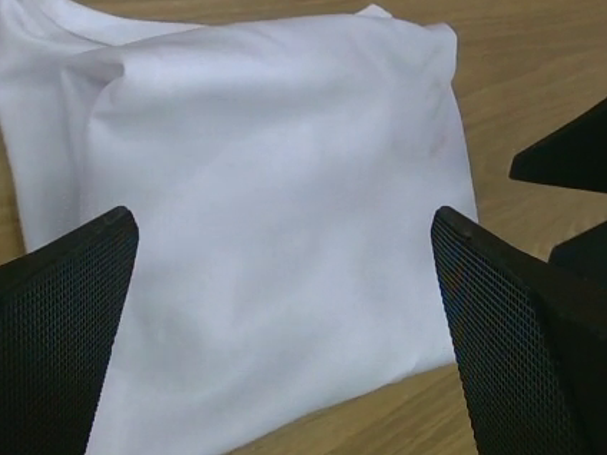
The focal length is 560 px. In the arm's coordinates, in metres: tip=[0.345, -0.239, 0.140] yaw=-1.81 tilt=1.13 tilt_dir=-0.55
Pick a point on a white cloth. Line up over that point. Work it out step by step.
White cloth: at (282, 156)
Where the gripper would land: (166, 227)
Error right in the image ≈ 0.052 m
Error up in the image ≈ 0.032 m
Image right, in the arm's axes = (cos(yaw), sin(yaw)) = (cos(-1.81), sin(-1.81)) = (-0.237, -0.972)
Image up, in the arm's axes = (-sin(yaw), cos(yaw)) = (0.972, -0.237)
Move = error right · image right + error up · image up = 0.052 · (-0.237, -0.972) + 0.032 · (0.972, -0.237) = (0.019, -0.058) m
New position = tip + move = (0.345, -0.239) + (0.019, -0.058) = (0.364, -0.297) m
Distance to move = √(0.019² + (-0.058)²) = 0.061 m
Lined up before moving (within 0.02 m)? 0.061 ≥ 0.02, so no
